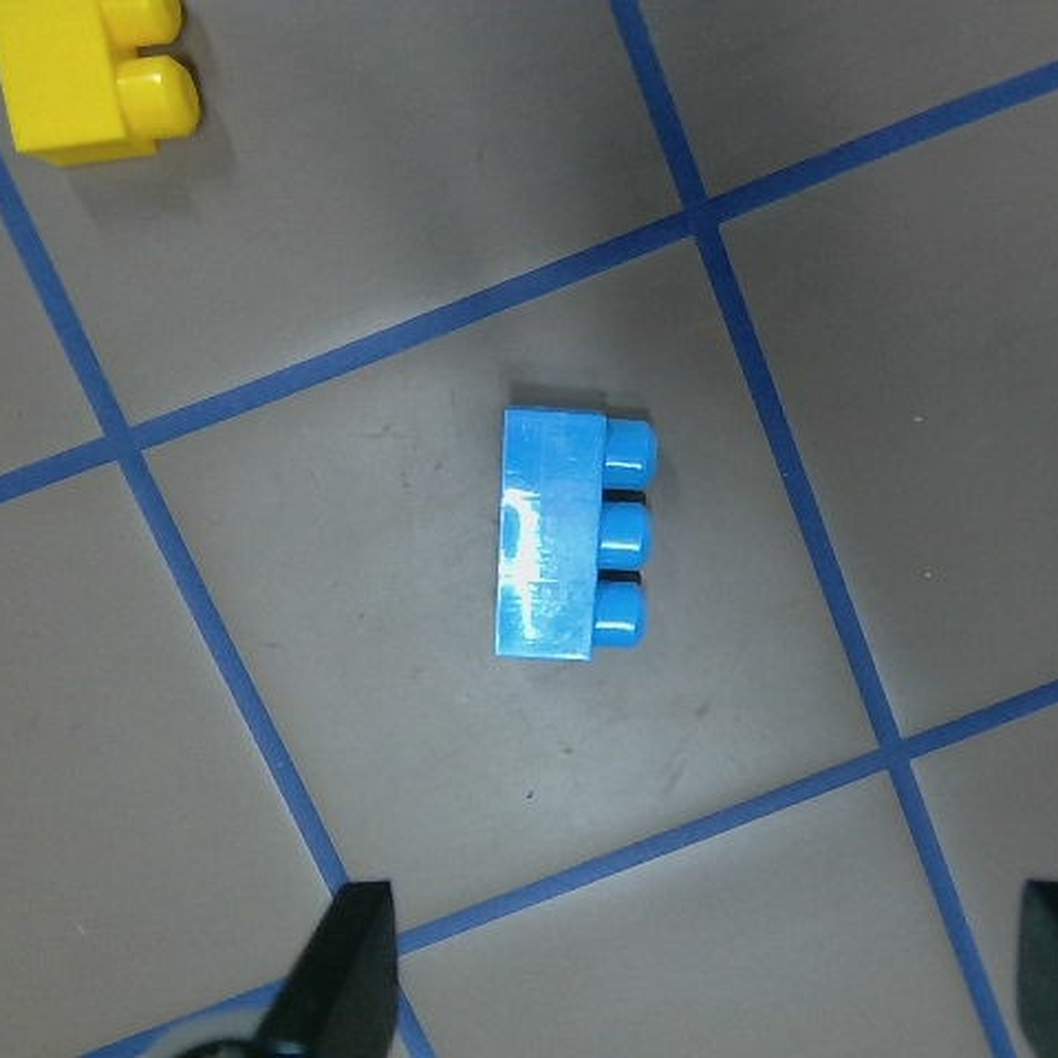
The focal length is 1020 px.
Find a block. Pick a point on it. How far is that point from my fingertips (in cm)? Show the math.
Where the fingertips would meet: pixel (713, 899), depth ≈ 16.0 cm
Block: pixel (571, 534), depth ≈ 38.2 cm
Forward = object depth - fingertip depth = 38.2 - 16.0 = 22.2 cm
Right of the fingertips ≈ -3.6 cm
Down from the fingertips ≈ -5.7 cm
Straight-line distance = √(forward² + right² + down²) = √(22.2² + (-3.6)² + (-5.7)²) = 23.2 cm
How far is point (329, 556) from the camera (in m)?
0.41
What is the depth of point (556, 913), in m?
0.44
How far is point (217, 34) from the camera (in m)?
0.37
